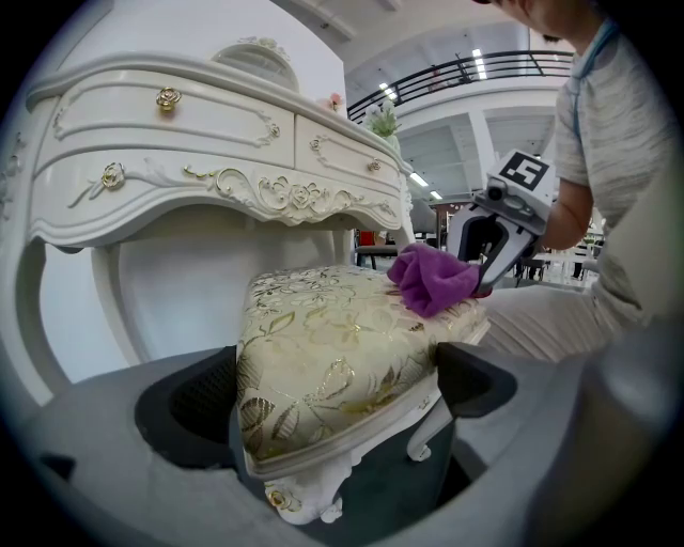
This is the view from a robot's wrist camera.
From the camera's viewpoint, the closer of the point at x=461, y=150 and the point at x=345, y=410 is the point at x=345, y=410.
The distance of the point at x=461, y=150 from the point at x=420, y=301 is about 423 centimetres.
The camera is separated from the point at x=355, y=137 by 32 centimetres.
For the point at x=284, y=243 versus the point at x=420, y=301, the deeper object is the point at x=284, y=243.
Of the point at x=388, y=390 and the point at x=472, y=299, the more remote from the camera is the point at x=472, y=299.
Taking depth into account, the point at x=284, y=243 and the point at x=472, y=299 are 67 centimetres apart.
